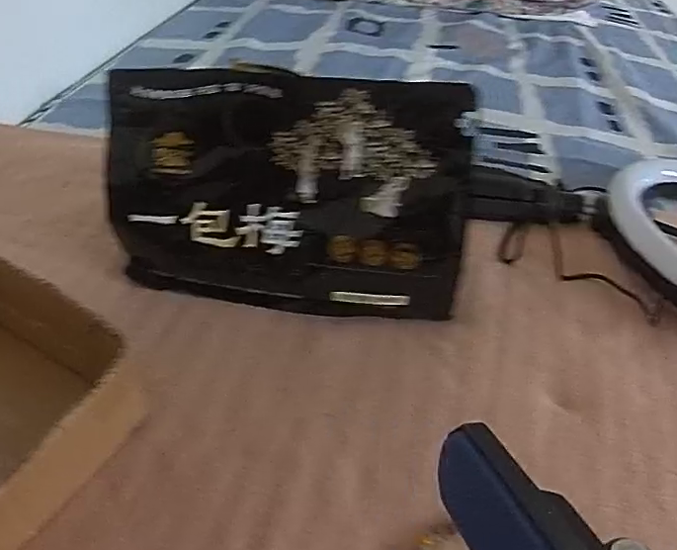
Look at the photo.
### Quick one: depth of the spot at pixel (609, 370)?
14.7 in from the camera.

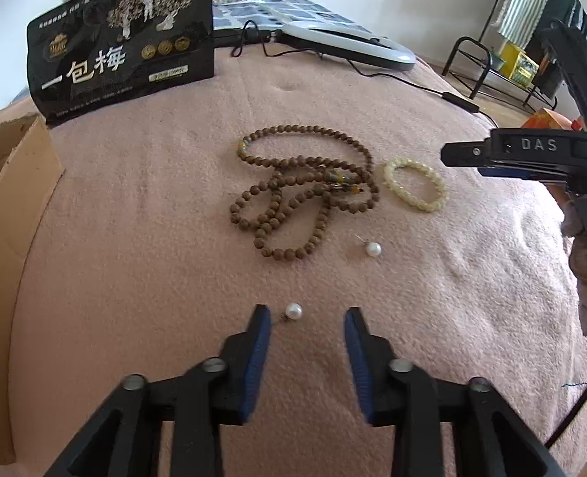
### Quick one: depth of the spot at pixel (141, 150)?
7.7 in from the camera.

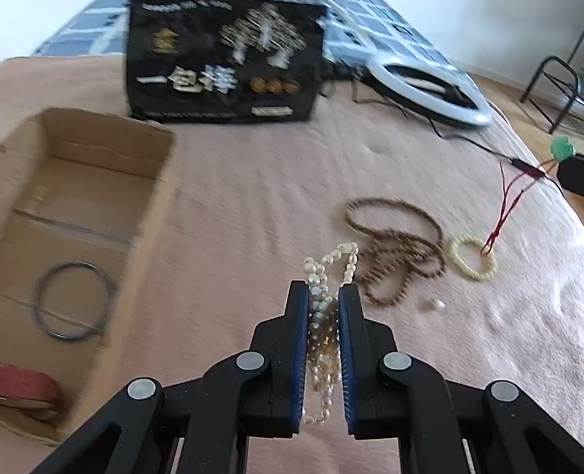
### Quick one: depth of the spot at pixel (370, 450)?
8.3 in from the camera.

